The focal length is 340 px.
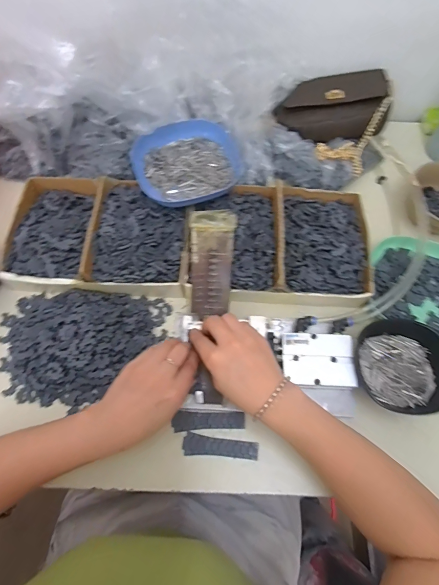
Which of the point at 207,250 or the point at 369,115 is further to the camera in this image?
the point at 369,115

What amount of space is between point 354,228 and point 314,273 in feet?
0.34

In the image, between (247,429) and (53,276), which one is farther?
(53,276)

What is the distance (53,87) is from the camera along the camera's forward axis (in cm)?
42.0

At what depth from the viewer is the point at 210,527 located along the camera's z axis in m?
0.49

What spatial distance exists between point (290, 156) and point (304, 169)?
0.138 feet

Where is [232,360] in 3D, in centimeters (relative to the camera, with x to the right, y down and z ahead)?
(1.3, 7.1, 35.3)

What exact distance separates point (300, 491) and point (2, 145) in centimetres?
64.8

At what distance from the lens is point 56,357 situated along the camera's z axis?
0.40 metres

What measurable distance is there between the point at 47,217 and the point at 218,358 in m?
0.33

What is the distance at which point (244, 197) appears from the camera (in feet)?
1.64

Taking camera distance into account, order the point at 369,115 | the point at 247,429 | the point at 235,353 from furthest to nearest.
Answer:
the point at 369,115 > the point at 247,429 > the point at 235,353

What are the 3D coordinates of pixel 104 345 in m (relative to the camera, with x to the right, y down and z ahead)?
(-0.139, 0.064, 0.409)

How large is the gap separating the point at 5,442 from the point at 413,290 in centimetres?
51.4

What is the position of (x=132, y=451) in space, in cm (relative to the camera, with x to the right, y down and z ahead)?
(-10.0, 18.1, 38.8)

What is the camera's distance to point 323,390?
0.41 metres

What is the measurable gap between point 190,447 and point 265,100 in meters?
0.48

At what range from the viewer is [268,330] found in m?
0.43

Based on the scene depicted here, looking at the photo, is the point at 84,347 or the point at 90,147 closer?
the point at 84,347

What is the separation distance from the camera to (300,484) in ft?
1.21

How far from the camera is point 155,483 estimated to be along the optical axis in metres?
0.38

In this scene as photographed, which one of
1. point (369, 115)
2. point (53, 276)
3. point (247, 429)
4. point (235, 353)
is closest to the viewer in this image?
point (235, 353)

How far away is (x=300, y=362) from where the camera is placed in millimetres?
402
